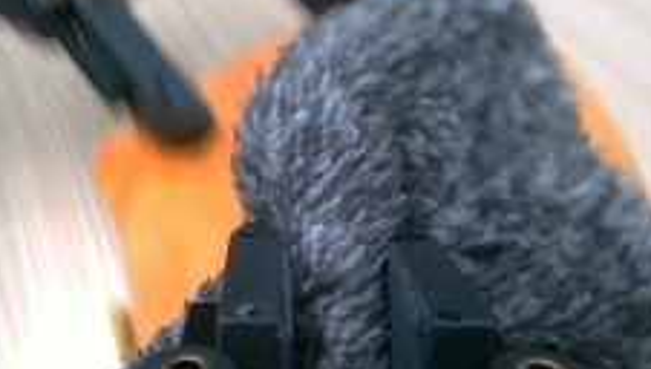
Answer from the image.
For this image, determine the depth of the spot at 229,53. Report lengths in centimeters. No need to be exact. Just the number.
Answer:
33
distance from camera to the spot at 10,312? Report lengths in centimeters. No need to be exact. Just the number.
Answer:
23
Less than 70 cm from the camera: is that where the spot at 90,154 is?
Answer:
Yep.
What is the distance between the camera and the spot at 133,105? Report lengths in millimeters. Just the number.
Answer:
135
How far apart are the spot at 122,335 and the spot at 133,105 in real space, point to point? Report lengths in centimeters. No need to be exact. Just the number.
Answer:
12
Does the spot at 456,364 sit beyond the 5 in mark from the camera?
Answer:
Nope.
